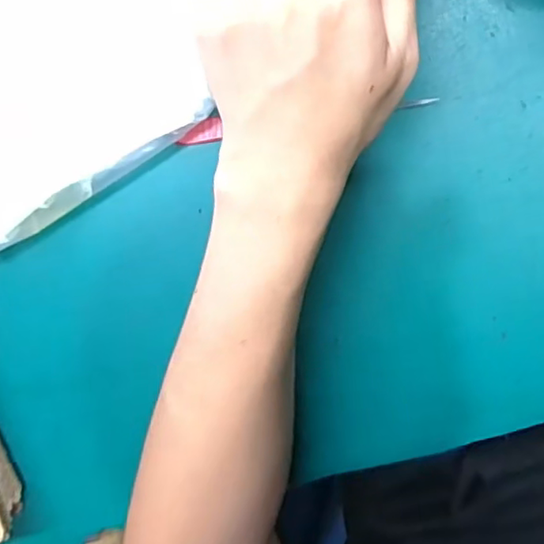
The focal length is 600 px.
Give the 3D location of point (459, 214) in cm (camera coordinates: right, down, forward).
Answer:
(10.3, -3.2, 31.9)

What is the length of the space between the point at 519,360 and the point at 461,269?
60 millimetres

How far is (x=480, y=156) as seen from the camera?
308 mm

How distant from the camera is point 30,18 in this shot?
41.4cm

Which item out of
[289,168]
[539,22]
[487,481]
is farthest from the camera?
[487,481]

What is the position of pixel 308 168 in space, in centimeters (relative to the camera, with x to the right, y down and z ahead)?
(1.6, -4.5, 25.4)

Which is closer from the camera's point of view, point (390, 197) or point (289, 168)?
point (289, 168)

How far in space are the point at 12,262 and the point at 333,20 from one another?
0.857 feet

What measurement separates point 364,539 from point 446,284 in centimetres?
19.2

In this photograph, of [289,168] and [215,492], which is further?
[215,492]

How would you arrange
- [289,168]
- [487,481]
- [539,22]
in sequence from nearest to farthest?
1. [289,168]
2. [539,22]
3. [487,481]

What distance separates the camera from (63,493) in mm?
432

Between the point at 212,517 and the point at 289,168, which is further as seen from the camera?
the point at 212,517

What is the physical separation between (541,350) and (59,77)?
1.216 feet

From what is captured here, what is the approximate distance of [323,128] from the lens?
24.5 cm

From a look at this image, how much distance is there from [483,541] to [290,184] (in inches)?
9.97

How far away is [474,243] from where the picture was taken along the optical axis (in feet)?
1.056

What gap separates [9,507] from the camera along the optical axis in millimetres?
410

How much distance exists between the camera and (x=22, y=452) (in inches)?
16.60

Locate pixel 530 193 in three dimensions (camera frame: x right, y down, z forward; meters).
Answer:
(0.139, -0.042, 0.306)

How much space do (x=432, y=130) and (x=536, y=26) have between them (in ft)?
0.252

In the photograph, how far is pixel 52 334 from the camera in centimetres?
40.8

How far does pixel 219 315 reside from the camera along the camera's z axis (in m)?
0.287
